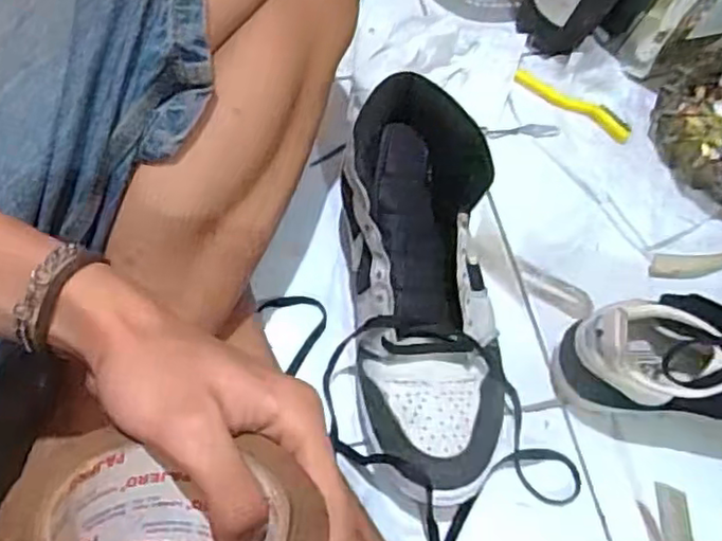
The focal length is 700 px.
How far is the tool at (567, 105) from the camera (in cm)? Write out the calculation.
Opposite edges: (515, 71), (630, 136)
True size across the view ≈ 11.3 cm
Apparent size = √((630 − 515)² + (136 − 71)²) = 132 px
Distance = focal length × true size ÷ apparent size = 700 × 11.3 ÷ 132 = 59.9 cm
